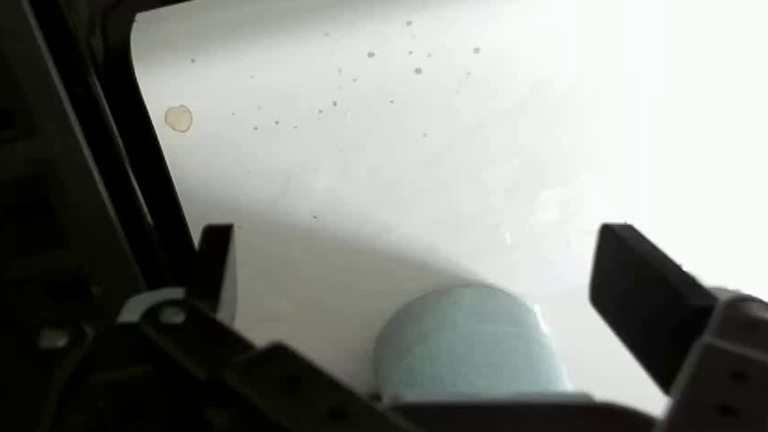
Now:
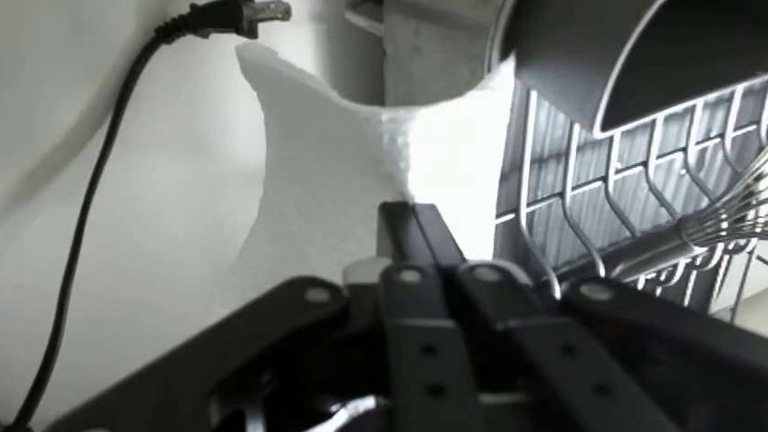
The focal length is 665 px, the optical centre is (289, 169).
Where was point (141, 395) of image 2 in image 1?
on the gripper
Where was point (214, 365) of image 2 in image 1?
on the gripper
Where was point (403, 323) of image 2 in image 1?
on the gripper
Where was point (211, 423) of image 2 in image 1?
on the gripper
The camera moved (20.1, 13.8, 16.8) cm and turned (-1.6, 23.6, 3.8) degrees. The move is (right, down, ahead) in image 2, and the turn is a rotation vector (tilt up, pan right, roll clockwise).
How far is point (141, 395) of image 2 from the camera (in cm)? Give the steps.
In image 1: it moves with the camera, so can't triangulate
Depth by eye ≈ 9.4 cm
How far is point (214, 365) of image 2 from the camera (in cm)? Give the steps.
In image 1: it moves with the camera, so can't triangulate
Depth by eye ≈ 10.0 cm
